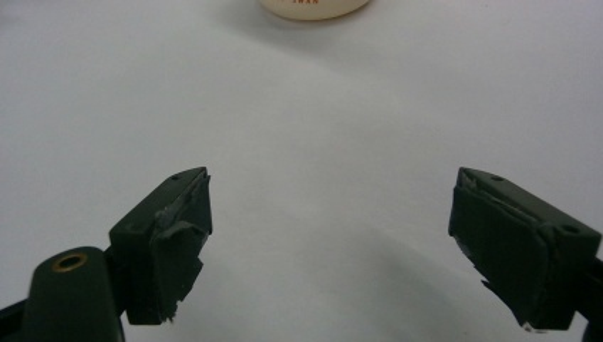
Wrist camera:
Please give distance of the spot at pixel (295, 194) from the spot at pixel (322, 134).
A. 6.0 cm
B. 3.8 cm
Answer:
B.
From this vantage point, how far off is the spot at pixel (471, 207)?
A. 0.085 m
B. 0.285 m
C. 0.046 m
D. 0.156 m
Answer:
A.
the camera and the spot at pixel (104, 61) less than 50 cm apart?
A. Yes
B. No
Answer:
A.
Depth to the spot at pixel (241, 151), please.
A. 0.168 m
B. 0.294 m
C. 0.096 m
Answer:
A.
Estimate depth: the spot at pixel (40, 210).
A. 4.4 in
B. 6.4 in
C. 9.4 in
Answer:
B.
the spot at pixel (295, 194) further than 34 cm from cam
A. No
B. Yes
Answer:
A.
